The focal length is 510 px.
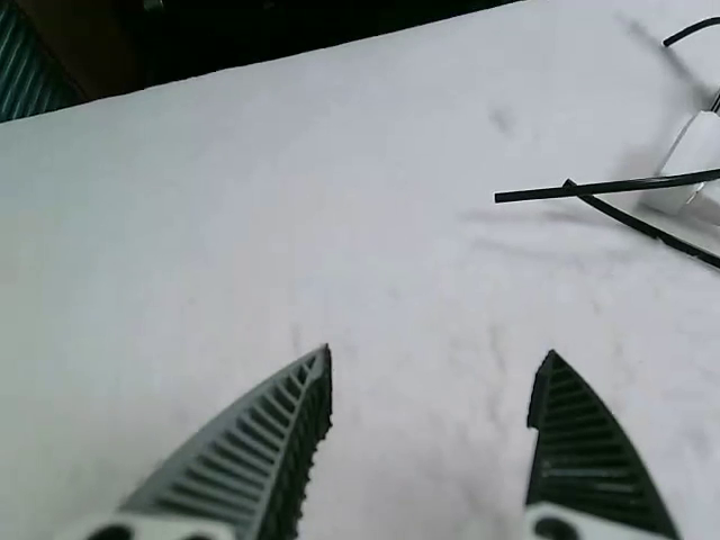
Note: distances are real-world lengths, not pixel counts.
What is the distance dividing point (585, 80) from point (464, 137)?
0.08m

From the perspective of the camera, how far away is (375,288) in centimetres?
23.8

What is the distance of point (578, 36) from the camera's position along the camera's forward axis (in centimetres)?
29.6

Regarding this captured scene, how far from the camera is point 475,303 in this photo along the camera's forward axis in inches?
9.00

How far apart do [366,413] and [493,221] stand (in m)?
0.11

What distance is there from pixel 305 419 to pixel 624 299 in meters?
0.17

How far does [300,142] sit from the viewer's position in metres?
0.28

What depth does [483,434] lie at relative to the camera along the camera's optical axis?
203 millimetres

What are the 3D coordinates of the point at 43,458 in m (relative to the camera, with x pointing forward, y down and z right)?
(0.224, 0.085, -0.133)

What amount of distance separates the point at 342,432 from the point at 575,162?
0.17m

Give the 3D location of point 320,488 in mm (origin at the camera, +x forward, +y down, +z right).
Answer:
(202, 88, -11)

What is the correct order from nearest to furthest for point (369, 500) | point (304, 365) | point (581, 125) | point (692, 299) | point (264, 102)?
point (304, 365) < point (369, 500) < point (692, 299) < point (581, 125) < point (264, 102)

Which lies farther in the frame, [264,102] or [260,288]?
[264,102]

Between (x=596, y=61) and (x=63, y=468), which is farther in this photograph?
(x=596, y=61)

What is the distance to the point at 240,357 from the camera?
23.3 centimetres

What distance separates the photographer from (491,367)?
0.21m

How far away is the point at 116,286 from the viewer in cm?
25.8

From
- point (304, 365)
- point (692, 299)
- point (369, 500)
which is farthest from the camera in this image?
point (692, 299)

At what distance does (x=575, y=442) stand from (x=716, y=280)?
181 millimetres

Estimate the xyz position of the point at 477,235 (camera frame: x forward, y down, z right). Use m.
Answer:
(0.243, -0.013, 0.062)

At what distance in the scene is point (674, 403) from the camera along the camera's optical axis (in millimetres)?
202

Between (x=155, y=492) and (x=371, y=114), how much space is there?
0.787 feet

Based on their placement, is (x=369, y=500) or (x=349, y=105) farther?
(x=349, y=105)
